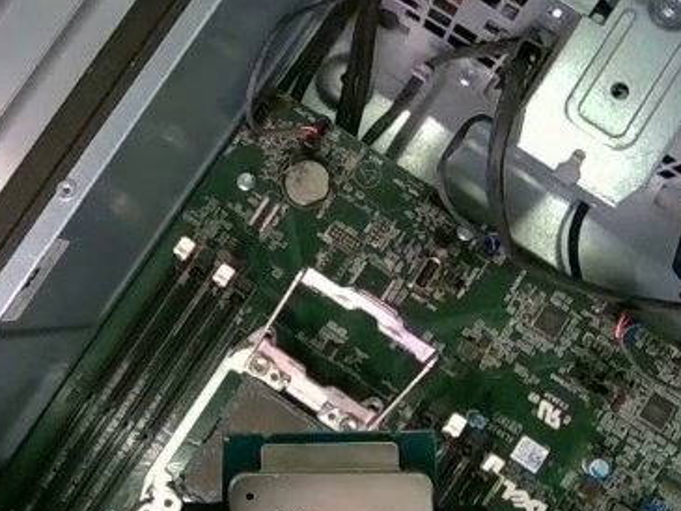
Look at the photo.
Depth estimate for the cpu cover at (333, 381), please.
32.7 cm

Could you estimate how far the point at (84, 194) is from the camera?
18.1 cm

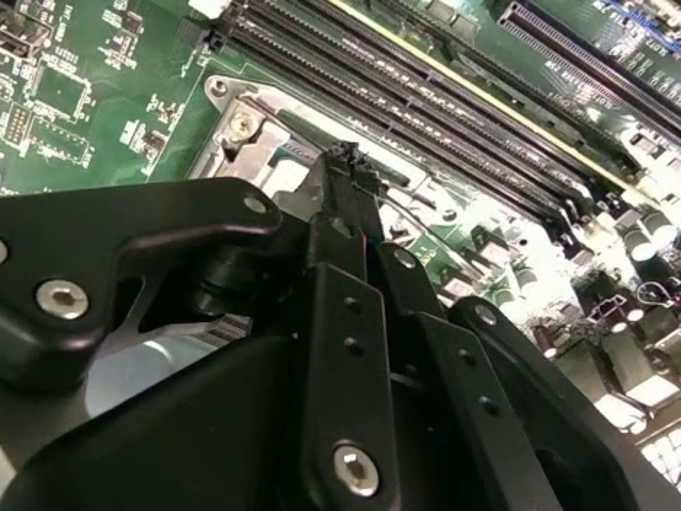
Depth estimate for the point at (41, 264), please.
7.1 cm

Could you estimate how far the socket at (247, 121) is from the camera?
18.2 cm

